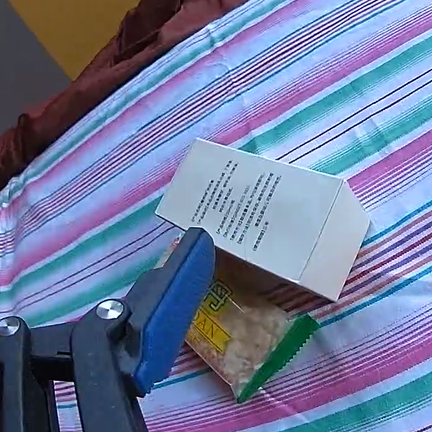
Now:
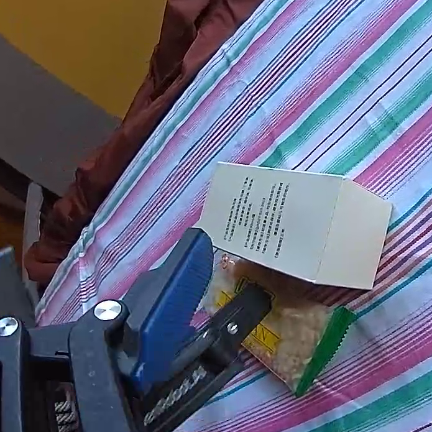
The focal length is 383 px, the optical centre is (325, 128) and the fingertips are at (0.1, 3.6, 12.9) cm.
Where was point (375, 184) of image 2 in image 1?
[356, 196]
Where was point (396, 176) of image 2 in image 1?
[379, 192]
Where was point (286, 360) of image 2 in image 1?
[234, 362]
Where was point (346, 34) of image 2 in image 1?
[347, 45]
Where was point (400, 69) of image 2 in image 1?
[398, 91]
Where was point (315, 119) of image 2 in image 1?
[299, 120]
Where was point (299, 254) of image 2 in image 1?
[282, 251]
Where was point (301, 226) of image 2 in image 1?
[288, 222]
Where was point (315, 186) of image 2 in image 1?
[310, 183]
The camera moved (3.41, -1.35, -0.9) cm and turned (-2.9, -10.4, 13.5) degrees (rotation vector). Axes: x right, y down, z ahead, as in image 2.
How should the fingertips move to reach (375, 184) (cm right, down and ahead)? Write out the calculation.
Match in image 1: (356, 196)
Lens distortion: small
Without the rotation = (356, 196) rotated by (2.9, 10.4, -13.5) degrees = (440, 161)
Parallax in x = 440 - 375 = 65 px
Pixels from centre = 440 - 325 = 115 px
Depth = (focal length · move right - pixels from centre · move ahead) / parallax = (383 · 3.41 - 115 · (-0.9)) / 65 = (1306.03 - (-103.5)) / 65 = 1409.53 / 65 = 21.7 cm
Right of the camera = (x - centre x) · depth / focal length = (375 - 325) · 21.7 / 383 = 2.8 cm
Down from the camera = (y - centre y) · depth / focal length = (184 - 128) · 21.7 / 383 = 3.2 cm
Offset = (right, down, depth) - fingertips = (2.8, 3.2, 21.7) - (0.1, 3.6, 12.9) = (2.7, -0.4, 8.8) cm
If I closed now, would that point be between the fingertips? no
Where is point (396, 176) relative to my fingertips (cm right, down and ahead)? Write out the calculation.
Match in image 1: (379, 192)
Lens distortion: small
Without the rotation = (379, 192) rotated by (2.9, 10.4, -13.5) degrees = (463, 152)
Parallax in x = 463 - 396 = 67 px
Pixels from centre = 463 - 325 = 138 px
Depth = (focal length · move right - pixels from centre · move ahead) / parallax = (383 · 3.41 - 138 · (-0.9)) / 67 = (1306.03 - (-124.2)) / 67 = 1430.23 / 67 = 21.3 cm
Right of the camera ≈ 4.1 cm
Down from the camera ≈ 2.7 cm
Offset = (right, down, depth) - fingertips = (4.1, 2.7, 21.3) - (0.1, 3.6, 12.9) = (4.0, -0.9, 8.4) cm
If I closed now, would that point be between the fingertips? no
